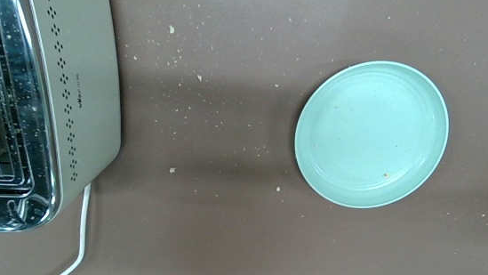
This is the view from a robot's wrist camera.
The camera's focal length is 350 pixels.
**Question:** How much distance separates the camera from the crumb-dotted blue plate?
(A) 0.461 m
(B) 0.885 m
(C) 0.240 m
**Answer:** A

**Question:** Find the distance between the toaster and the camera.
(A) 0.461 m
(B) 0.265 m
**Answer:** B

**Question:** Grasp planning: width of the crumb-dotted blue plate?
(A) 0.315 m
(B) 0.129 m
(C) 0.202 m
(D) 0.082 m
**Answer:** C

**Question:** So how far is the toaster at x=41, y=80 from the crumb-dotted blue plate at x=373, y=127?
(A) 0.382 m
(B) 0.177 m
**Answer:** A

